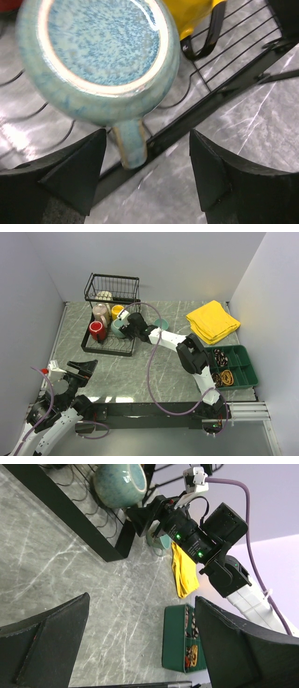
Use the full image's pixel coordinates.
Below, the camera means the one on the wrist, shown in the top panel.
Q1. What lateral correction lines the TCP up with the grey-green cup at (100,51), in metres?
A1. left by 0.024

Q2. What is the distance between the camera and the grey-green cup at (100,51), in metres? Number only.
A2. 0.100

